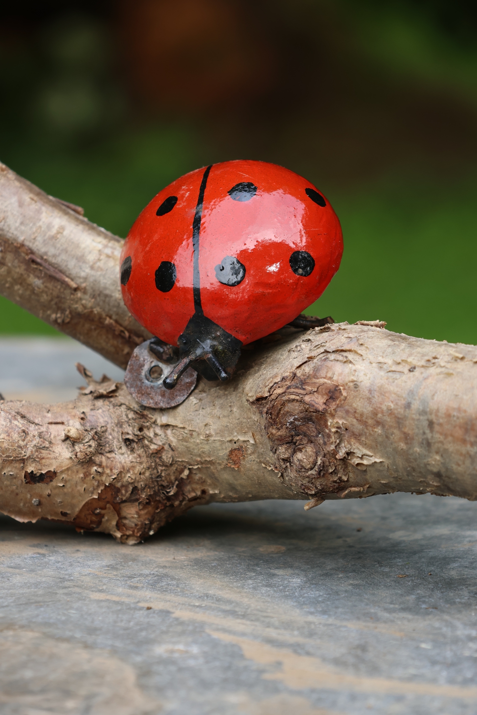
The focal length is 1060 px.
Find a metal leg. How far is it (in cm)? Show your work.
Pixel: (310, 321)
Edge pixels: (287, 323), (333, 320)
Size in the image = sqrt((333 - 287)^2 + (323 - 320)^2) = 46 px
Real size: about 1.5 cm
Depth = focal length * real size / size in the image = 1060 * 1.5 / 46 = 34.6 cm
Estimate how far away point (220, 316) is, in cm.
32.3
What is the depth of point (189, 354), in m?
0.327
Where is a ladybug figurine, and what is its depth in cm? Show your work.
Pixel: (228, 263)
Edge pixels: (140, 400), (314, 188)
Size in the image = sqrt((314 - 140)^2 + (400 - 188)^2) = 274 px
Real size: about 8.5 cm
Depth = focal length * real size / size in the image = 1060 * 8.5 / 274 = 32.9 cm
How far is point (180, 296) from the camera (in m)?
0.322
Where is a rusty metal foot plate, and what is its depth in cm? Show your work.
Pixel: (153, 379)
Edge pixels: (128, 363), (185, 397)
Size in the image = sqrt((185 - 128)^2 + (397 - 363)^2) = 66 px
Real size: about 2.3 cm
Depth = focal length * real size / size in the image = 1060 * 2.3 / 66 = 36.9 cm
